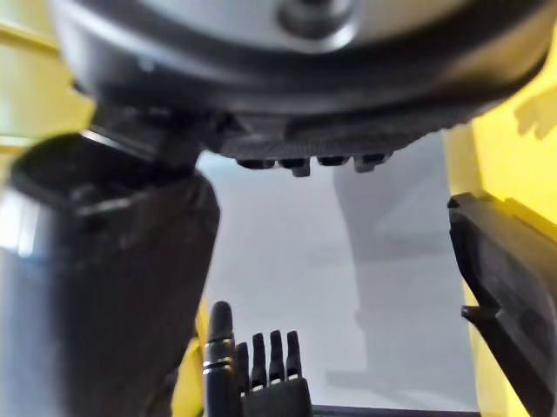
> how far away is pixel [282, 133] from the camera in this shot
Use a full sentence.
Relative to the camera, pixel [282, 133] sits at a depth of 6.5 centimeters.
> Estimate the camera's range to pixel [292, 143]. Use a full sentence.
The distance between the camera and pixel [292, 143] comes out to 7.1 centimeters.
> If I'm looking through this camera, how far away is pixel [291, 144]? Use a full sentence.
Pixel [291, 144] appears at a camera distance of 7.2 centimeters.
> Are the camera and pixel [210, 224] less than 2 centimeters apart? Answer yes or no.
no
> Which is closer to where the photo was taken from, pixel [406, 140] or pixel [85, 14]? Use a full sentence.
Checking pixel [406, 140] against pixel [85, 14], the one with less depth is pixel [85, 14].
> Would you say pixel [533, 245] sits under 4 centimeters away from the camera? Answer yes or no.
no
